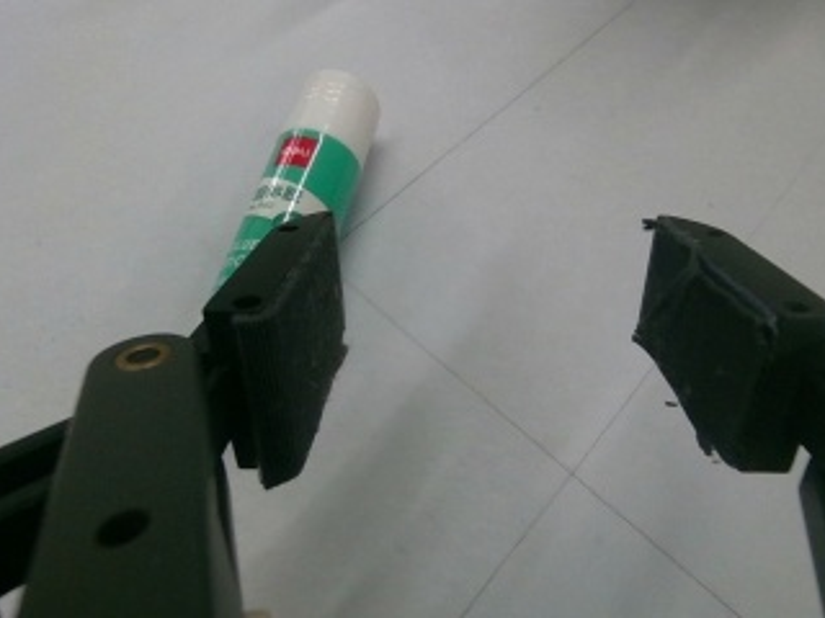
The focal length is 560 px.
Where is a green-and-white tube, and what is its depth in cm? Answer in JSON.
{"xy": [297, 181], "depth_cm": 14.6}
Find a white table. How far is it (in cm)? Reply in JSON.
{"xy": [632, 117], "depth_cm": 19.7}
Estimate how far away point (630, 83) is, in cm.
20.5
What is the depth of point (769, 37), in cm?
22.1
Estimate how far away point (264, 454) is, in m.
0.086
